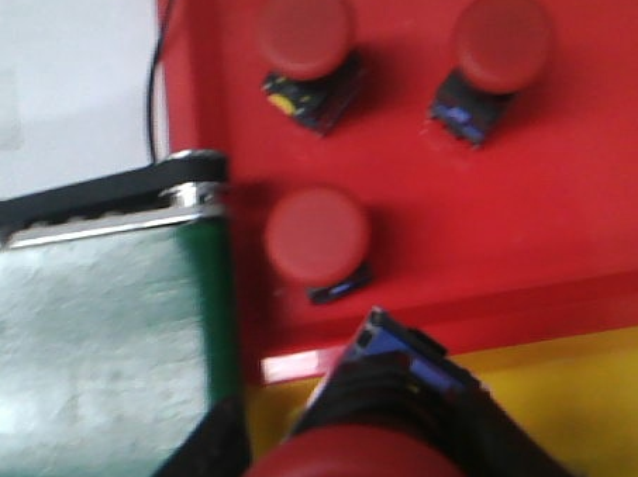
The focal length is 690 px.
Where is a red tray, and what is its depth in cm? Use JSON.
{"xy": [628, 197], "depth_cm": 32.7}
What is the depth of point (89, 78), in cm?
34.7
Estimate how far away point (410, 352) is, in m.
0.140
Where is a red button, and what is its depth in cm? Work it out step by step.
Location: (307, 21)
Edge pixels: (258, 29), (354, 29)
Apparent span = 354 - 258 = 96 px
Actual span ≈ 3.6 cm
Distance = focal length × actual span / apparent span = 690 × 3.6 / 96 = 25.9 cm
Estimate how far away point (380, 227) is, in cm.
32.9
